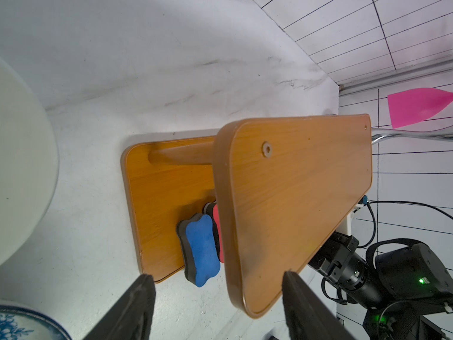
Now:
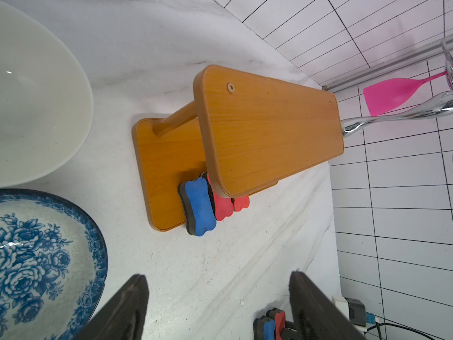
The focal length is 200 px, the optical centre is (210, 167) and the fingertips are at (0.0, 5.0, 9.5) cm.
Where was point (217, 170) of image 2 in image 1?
[242, 280]
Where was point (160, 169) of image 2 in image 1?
[155, 207]
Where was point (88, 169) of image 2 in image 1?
[59, 217]
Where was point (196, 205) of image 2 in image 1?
[197, 250]
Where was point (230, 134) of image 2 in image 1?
[261, 222]
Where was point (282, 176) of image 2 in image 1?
[312, 251]
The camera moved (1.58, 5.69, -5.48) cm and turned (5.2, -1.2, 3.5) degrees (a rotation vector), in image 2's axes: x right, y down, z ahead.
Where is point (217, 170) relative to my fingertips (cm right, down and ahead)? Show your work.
In image 1: (242, 280)
Lens distortion: small
With the camera's turn undone = (242, 280) rotated by (-5.2, 1.2, -3.5) degrees = (256, 303)
Shift in y = 303 - 170 = 133 px
Pixels from centre = 303 - 167 = 136 px
Depth = (focal length * move down - pixels from centre * move ahead) / shift = (200 * 5.69 - 136 * (-5.48)) / 133 = (1138 - (-745.28)) / 133 = 1883.28 / 133 = 14.2 cm
Right of the camera = (x - centre x) * depth / focal length = (217 - 210) * 14.2 / 200 = 0.5 cm
Down from the camera = (y - centre y) * depth / focal length = (170 - 167) * 14.2 / 200 = 0.2 cm
From the fingertips = (right, down, depth) - fingertips = (0.5, 0.2, 14.2) - (0.0, 5.0, 9.5) = (0.5, -4.8, 4.7) cm
Between the fingers? no
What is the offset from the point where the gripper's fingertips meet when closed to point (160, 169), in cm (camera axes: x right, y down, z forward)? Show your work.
In image 1: (155, 207)
Lens distortion: small
With the camera's turn undone = (155, 207) rotated by (-5.2, 1.2, -3.5) degrees = (161, 229)
Shift in y = 229 - 169 = 60 px
Pixels from centre = 229 - 167 = 62 px
Depth = (focal length * move down - pixels from centre * move ahead) / shift = (200 * 5.69 - 62 * (-5.48)) / 60 = (1138 - (-339.76)) / 60 = 1477.76 / 60 = 24.6 cm
Right of the camera = (x - centre x) * depth / focal length = (160 - 210) * 24.6 / 200 = -6.2 cm
Down from the camera = (y - centre y) * depth / focal length = (169 - 167) * 24.6 / 200 = 0.2 cm
From the fingertips = (right, down, depth) - fingertips = (-6.2, 0.2, 24.6) - (0.0, 5.0, 9.5) = (-6.2, -4.8, 15.1) cm
Between the fingers? no
